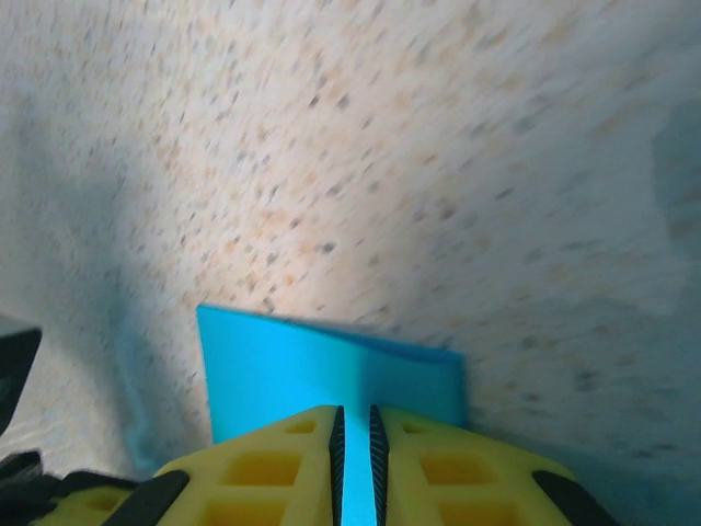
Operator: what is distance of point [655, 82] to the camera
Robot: 6 centimetres, roughly.
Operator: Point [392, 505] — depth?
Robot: Roughly 6 centimetres.
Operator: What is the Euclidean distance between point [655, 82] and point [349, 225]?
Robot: That's roughly 6 centimetres.
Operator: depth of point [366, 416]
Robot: 10 centimetres from the camera.
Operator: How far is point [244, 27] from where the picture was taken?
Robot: Point [244, 27] sits about 10 centimetres away.
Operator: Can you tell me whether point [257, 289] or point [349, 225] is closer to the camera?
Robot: point [349, 225]
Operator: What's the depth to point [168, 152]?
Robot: I'd estimate 14 centimetres.
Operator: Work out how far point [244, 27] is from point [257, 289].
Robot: They're about 7 centimetres apart.
